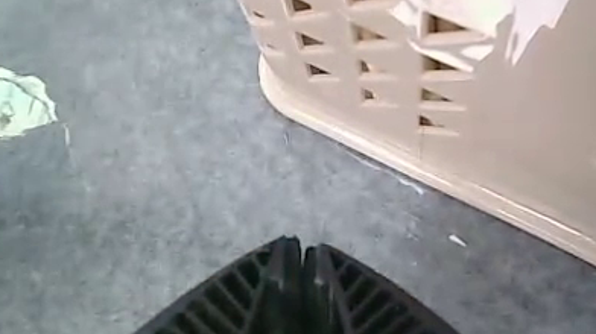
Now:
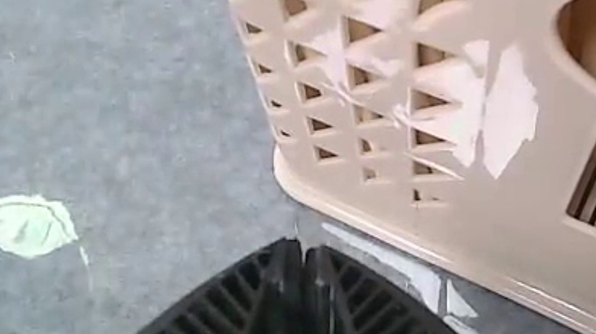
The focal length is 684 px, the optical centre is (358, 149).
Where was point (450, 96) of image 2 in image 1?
[472, 23]
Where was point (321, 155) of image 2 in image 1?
[312, 71]
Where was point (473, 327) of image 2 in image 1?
[479, 259]
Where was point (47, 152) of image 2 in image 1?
[2, 57]
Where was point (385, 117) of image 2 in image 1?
[389, 39]
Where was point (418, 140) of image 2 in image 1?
[428, 66]
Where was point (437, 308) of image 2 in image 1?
[438, 237]
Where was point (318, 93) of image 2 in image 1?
[308, 6]
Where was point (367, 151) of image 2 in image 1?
[365, 71]
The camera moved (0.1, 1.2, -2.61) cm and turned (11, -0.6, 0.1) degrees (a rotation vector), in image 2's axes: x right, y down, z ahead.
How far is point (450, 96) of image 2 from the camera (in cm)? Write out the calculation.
In image 1: (472, 23)
Lens distortion: small
With the camera's turn undone = (472, 23) rotated by (-11, 0.6, -0.1) degrees = (477, 155)
Disparity in y = 155 - 96 = 59 px
Pixels from centre = 155 - 149 = 6 px
Depth = (focal length · move down - pixels from centre · move ahead) / disparity = (684 · 1.2 - 6 · (-2.61)) / 59 = (820.8 - (-15.66)) / 59 = 836.46 / 59 = 14.2 cm
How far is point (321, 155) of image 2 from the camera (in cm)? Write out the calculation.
In image 1: (312, 71)
Lens distortion: small
With the camera's turn undone = (312, 71) rotated by (-11, 0.6, -0.1) degrees = (319, 203)
Disparity in y = 203 - 155 = 48 px
Pixels from centre = 203 - 149 = 54 px
Depth = (focal length · move down - pixels from centre · move ahead) / disparity = (684 · 1.2 - 54 · (-2.61)) / 48 = (820.8 - (-140.94)) / 48 = 961.74 / 48 = 20.0 cm
